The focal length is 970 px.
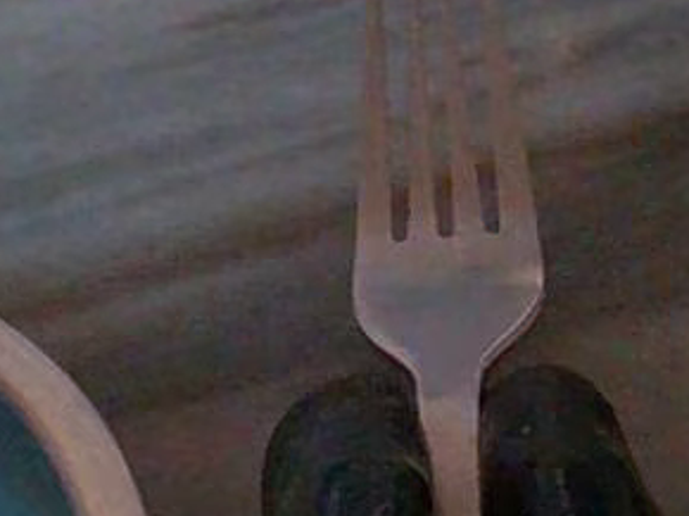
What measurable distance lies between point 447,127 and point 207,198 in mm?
41

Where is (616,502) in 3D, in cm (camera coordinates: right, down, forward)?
(2.1, 1.9, 7.1)

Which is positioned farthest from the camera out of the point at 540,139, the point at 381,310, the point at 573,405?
the point at 540,139

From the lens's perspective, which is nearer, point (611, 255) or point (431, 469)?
point (431, 469)

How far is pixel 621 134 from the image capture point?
0.499ft

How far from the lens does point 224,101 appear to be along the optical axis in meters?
0.183

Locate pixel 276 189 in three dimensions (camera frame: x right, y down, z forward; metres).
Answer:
(-0.011, -0.011, 0.156)

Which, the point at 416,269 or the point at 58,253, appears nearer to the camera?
the point at 416,269

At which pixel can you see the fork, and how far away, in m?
(440, 208), 0.139 m

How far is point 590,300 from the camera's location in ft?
0.412

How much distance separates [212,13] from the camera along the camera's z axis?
211 millimetres

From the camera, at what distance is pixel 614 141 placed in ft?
0.494

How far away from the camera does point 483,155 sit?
5.87 inches

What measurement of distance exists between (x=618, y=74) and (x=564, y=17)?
0.023 meters

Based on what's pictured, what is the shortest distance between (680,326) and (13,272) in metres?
0.102

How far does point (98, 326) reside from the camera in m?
0.139

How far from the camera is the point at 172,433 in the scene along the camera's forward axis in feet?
0.391

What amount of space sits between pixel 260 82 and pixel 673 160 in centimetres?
7.9
